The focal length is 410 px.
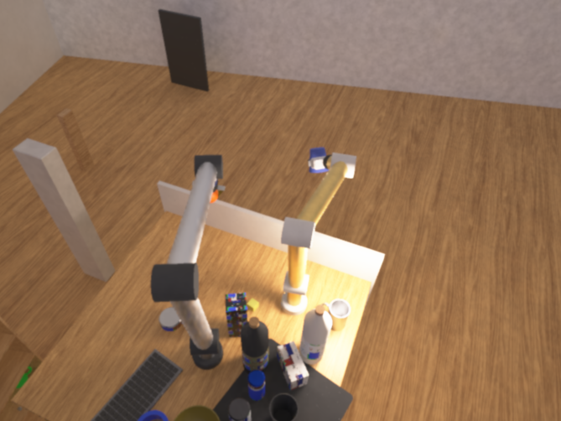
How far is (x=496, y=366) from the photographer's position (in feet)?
7.21

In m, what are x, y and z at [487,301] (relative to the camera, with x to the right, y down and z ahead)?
(1.254, 0.551, 2.465)

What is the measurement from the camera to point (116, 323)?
149.7 centimetres

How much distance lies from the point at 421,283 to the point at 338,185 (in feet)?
5.01

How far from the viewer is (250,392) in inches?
50.70

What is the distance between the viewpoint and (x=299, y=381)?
1319 mm

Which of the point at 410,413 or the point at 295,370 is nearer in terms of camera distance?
the point at 295,370

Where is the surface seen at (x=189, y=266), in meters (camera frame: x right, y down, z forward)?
(-0.194, 0.120, 0.866)

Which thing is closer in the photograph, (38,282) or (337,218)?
(38,282)

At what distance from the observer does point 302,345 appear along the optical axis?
4.452ft

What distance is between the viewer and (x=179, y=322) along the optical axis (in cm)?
147.3

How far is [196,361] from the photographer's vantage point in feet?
4.52

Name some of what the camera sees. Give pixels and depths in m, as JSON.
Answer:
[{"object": "mug", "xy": [338, 310], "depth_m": 1.529}, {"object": "can", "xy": [169, 319], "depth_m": 1.476}, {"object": "bottle", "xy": [255, 345], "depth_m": 1.207}]

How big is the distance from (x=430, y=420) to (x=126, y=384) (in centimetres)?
148.9

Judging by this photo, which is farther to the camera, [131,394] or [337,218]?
[337,218]

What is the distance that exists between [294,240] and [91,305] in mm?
937

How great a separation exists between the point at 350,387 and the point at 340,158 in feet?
4.33

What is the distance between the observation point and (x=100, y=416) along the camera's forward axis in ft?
4.17
